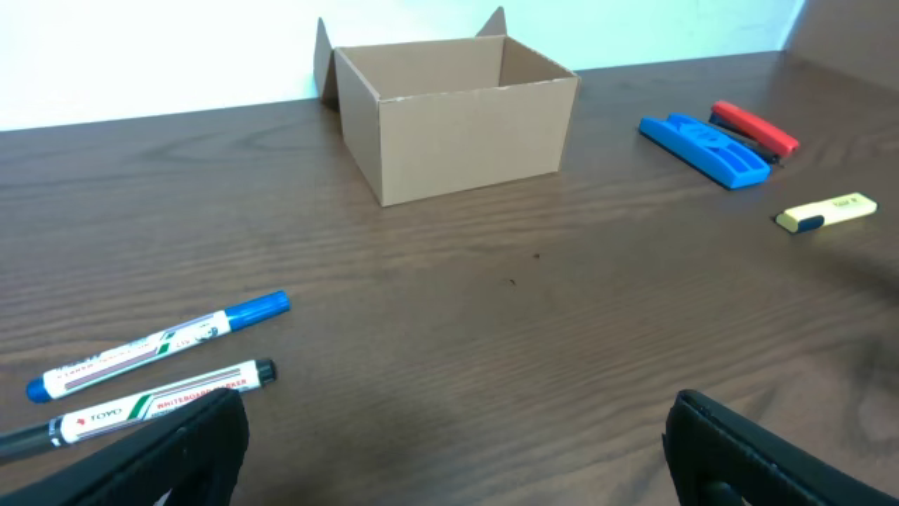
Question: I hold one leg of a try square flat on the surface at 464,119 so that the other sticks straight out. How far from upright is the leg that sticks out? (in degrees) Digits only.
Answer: 87

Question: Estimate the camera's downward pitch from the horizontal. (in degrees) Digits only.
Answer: 40

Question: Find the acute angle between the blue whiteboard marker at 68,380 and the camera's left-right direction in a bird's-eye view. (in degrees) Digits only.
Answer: 33

